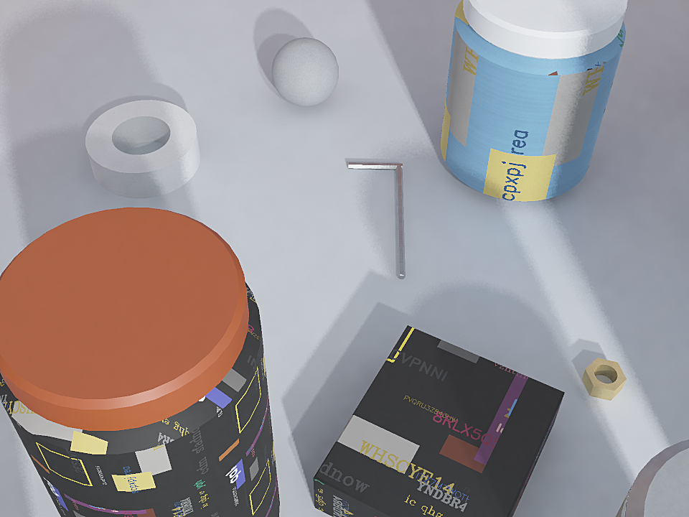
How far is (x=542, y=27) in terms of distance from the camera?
41.5 cm

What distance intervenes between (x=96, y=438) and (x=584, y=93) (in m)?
0.292

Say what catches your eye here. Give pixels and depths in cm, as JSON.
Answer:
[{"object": "box", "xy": [438, 437], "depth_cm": 36.9}]

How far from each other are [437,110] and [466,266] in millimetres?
122

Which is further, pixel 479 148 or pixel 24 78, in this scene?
pixel 24 78

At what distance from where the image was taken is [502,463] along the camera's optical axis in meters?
0.361

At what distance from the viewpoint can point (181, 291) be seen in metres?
0.266

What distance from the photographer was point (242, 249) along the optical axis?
0.472 meters

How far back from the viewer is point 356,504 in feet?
1.164

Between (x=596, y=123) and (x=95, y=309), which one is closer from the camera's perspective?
(x=95, y=309)

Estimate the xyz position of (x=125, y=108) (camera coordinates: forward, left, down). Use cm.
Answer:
(51.6, 12.4, -8.5)

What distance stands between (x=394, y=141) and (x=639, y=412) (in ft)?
0.684

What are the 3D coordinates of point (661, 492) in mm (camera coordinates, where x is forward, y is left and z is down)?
(251, -87, 64)

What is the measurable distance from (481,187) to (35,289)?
28.1cm

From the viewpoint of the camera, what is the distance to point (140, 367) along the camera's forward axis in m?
0.249

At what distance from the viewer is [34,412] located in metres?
0.254

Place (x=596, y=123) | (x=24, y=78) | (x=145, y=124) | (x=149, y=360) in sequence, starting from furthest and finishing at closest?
(x=24, y=78) > (x=145, y=124) > (x=596, y=123) > (x=149, y=360)

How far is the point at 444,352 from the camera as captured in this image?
1.301ft
